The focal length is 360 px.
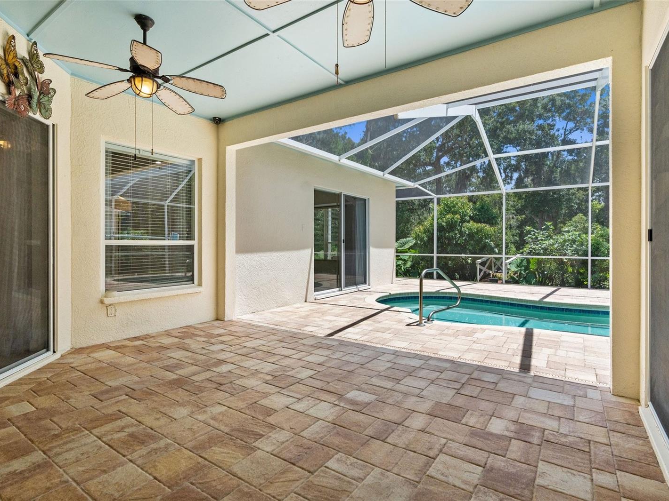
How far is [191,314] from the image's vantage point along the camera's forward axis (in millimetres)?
4906

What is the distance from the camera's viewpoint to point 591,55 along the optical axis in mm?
2576

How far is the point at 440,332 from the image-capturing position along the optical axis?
440cm

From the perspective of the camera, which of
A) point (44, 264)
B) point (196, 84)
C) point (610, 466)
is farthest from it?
point (44, 264)

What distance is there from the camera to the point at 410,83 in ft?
11.1

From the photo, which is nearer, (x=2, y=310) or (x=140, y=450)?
(x=140, y=450)

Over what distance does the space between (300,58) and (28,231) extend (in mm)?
2808

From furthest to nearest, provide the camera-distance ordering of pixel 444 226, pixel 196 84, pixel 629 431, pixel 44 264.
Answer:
pixel 444 226 → pixel 44 264 → pixel 196 84 → pixel 629 431

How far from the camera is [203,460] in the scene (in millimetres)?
1859

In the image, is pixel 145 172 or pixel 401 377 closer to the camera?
pixel 401 377

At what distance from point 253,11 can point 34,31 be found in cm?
181

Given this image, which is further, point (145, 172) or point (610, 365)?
point (145, 172)

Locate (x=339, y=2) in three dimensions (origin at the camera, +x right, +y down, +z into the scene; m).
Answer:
(0.04, -1.74, 2.53)

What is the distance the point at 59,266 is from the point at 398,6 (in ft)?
12.2

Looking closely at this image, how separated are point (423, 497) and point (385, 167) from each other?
7129 mm

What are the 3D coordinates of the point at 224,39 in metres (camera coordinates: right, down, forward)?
(-0.92, -1.76, 3.04)

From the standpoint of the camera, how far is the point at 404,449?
6.36 feet

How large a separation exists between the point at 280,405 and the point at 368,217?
624cm

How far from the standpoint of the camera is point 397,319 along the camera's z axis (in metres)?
5.12

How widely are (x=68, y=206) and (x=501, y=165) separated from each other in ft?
30.8

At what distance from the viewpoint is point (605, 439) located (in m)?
2.01

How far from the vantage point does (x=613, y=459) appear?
5.96ft

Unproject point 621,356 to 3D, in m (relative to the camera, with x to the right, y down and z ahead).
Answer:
(2.04, 0.75, 2.52)
